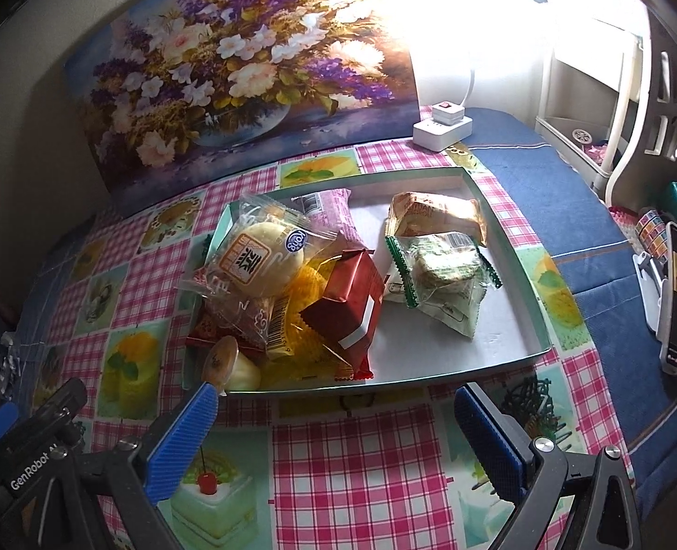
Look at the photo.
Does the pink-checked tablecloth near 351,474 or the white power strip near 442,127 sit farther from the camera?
Out of the pink-checked tablecloth near 351,474 and the white power strip near 442,127, the one further from the camera is the white power strip.
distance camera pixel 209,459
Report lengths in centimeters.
Pixel 209,459 appears at a camera distance of 18.0 centimeters.
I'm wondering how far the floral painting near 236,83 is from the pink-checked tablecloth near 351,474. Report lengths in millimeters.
Measured point to point, the pink-checked tablecloth near 351,474 and the floral painting near 236,83 are 496 millimeters apart.
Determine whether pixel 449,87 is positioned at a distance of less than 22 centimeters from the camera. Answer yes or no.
No
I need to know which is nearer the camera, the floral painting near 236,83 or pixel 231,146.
Checking the floral painting near 236,83 against pixel 231,146, the one with less depth is the floral painting near 236,83.
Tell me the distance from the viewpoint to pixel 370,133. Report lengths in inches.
The distance from the camera to pixel 370,133 is 16.1 inches.
